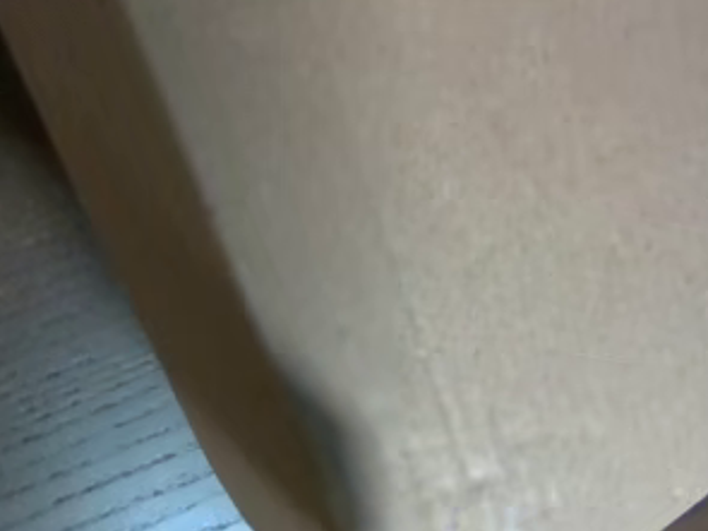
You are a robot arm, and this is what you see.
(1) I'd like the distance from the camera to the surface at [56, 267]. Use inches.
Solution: 7.2 inches
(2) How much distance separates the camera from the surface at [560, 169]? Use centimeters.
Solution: 11.0 centimeters
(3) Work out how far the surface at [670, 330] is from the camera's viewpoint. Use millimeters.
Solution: 117 millimeters
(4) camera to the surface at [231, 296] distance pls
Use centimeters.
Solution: 9.6 centimeters
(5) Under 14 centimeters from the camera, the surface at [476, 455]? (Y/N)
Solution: Y
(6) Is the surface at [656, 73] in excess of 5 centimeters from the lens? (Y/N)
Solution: Y
